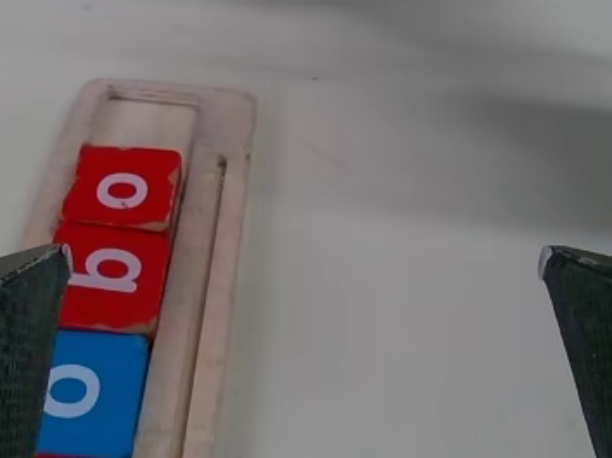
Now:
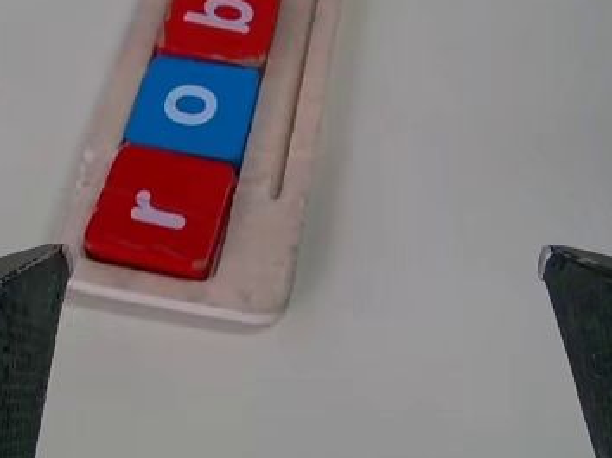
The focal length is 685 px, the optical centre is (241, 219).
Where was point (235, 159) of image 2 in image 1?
[123, 457]
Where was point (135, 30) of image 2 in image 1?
hidden
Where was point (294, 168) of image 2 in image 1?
[193, 457]
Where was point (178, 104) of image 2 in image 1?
[58, 388]
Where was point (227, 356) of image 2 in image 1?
out of view
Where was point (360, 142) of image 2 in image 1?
[267, 411]
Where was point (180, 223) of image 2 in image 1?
out of view
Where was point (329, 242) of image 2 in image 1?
out of view
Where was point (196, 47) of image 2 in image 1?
[78, 314]
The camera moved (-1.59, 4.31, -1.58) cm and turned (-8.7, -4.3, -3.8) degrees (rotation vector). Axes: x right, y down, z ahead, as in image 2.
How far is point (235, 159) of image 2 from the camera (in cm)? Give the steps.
Same point in image 1: (123, 457)
Lens distortion: small
Without the rotation = (123, 457) rotated by (8.7, 4.3, 3.8) degrees = (168, 338)
Disparity in y = 338 - 159 = 179 px
Pixels from centre = 338 - 219 = 119 px
Depth = (focal length * move down - pixels from centre * move ahead) / disparity = (685 * 4.31 - 119 * (-1.58)) / 179 = (2952.35 - (-188.02)) / 179 = 3140.37 / 179 = 17.5 cm
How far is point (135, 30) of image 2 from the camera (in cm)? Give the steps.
Same point in image 1: hidden, so can't triangulate
Depth ≈ 19.8 cm
